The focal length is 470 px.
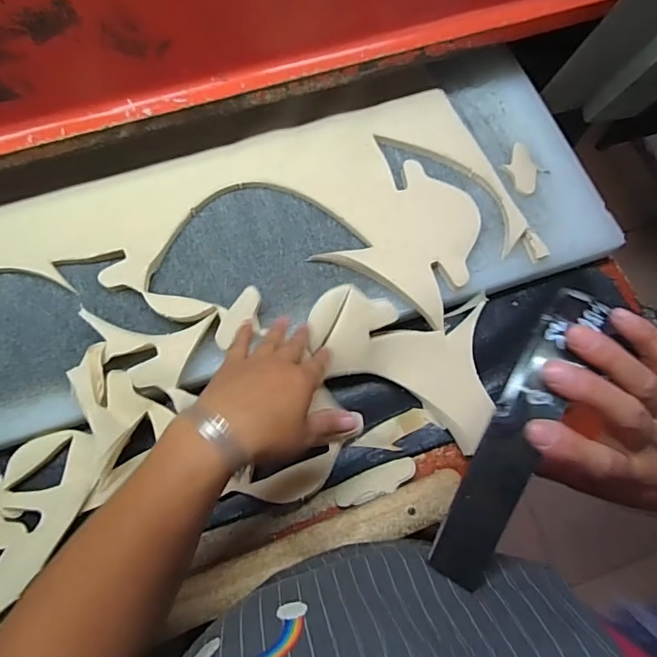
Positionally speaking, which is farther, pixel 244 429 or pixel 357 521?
pixel 357 521

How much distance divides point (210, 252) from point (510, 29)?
1.427 ft

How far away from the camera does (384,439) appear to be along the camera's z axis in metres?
0.481

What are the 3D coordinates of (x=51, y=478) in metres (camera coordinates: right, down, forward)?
(-0.279, 0.151, 0.465)

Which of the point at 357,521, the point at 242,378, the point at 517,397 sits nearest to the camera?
the point at 517,397

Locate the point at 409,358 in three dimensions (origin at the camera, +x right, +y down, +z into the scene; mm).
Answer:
(87, 33, 506)

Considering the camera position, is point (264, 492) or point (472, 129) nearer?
point (264, 492)

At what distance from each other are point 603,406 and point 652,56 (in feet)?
1.820

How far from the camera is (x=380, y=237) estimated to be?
537mm

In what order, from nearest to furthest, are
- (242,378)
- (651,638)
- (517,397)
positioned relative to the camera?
1. (517,397)
2. (242,378)
3. (651,638)

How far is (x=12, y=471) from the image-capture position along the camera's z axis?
46.7cm

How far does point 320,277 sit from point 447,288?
14.3 centimetres

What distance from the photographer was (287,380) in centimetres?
34.8

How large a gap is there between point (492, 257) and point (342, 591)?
1.308 feet

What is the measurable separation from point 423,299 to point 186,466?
318mm

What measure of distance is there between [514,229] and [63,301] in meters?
0.509

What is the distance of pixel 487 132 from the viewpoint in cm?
60.0

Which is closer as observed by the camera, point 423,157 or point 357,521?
point 357,521

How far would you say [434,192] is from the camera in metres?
0.549

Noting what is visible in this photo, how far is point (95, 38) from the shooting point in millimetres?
409

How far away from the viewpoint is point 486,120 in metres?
0.605

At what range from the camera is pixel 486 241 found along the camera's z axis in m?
0.549

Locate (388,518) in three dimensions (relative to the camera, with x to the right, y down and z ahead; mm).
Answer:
(55, 175, 429)
